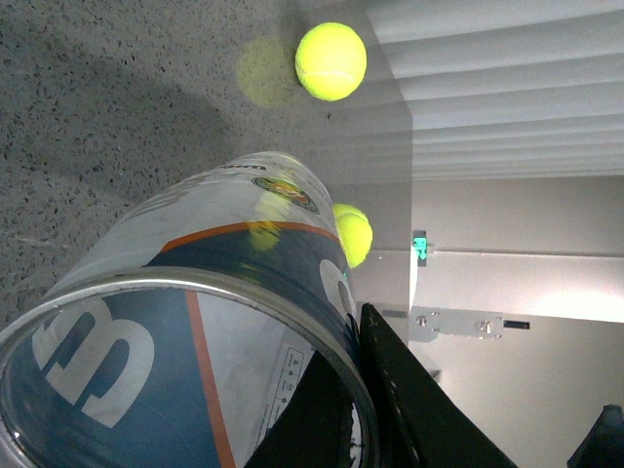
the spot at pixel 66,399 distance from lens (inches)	3.8
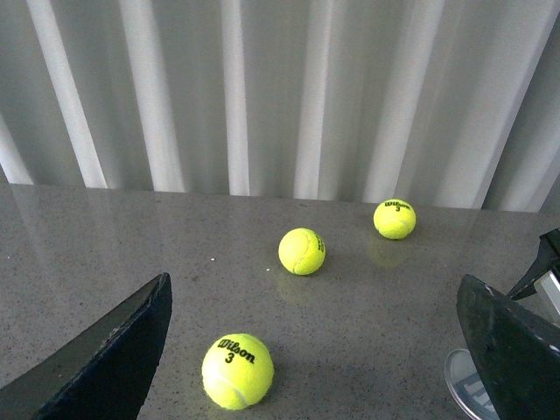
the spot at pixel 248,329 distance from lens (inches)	16.6
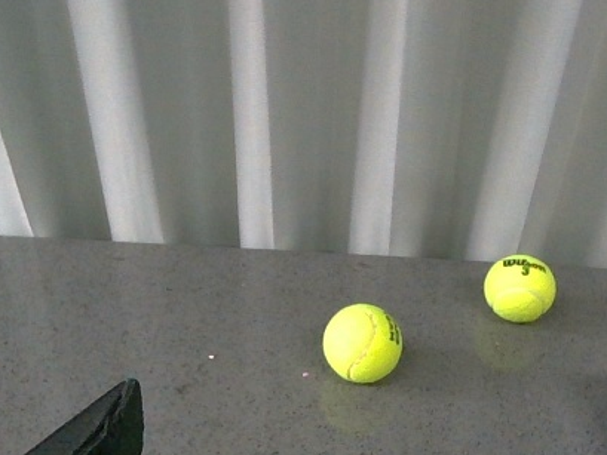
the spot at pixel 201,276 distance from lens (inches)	25.7
